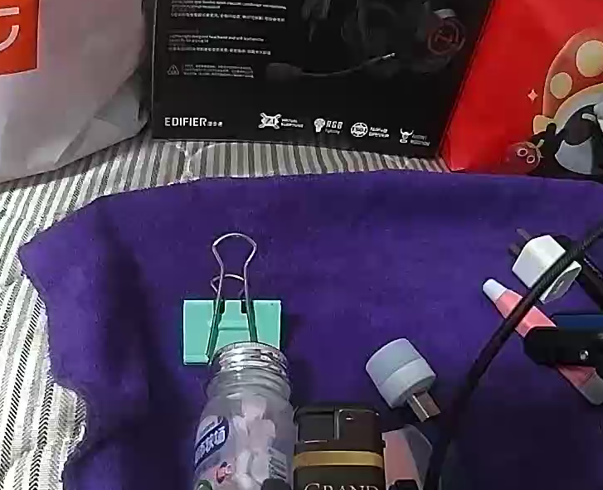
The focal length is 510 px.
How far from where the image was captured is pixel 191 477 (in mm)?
169

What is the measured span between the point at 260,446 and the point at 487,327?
0.150 m

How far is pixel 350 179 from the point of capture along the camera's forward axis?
27.4 centimetres

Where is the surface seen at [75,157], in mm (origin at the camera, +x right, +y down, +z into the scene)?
(-144, -62, 305)

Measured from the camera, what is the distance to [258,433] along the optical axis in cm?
15.2

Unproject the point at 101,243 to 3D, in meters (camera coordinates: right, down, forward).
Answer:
(-0.088, -0.004, 0.213)

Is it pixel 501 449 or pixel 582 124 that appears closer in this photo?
pixel 501 449

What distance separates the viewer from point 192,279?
23.9cm

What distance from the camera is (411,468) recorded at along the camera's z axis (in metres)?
0.164

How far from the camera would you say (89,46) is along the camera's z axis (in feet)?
0.854

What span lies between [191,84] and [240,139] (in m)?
0.055

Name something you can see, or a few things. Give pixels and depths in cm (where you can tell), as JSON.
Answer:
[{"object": "green binder clip", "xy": [232, 329]}, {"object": "clear candy bottle", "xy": [235, 445]}, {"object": "pink tube", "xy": [506, 302]}, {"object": "purple towel", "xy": [388, 238], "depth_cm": 28.5}]

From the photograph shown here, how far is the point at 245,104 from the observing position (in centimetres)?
33.8

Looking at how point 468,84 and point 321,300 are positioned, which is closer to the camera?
point 321,300

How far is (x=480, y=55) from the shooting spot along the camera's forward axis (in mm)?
323

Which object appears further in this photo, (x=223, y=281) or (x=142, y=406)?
(x=223, y=281)

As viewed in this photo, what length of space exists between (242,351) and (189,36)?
0.217m

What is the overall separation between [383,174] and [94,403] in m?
0.195
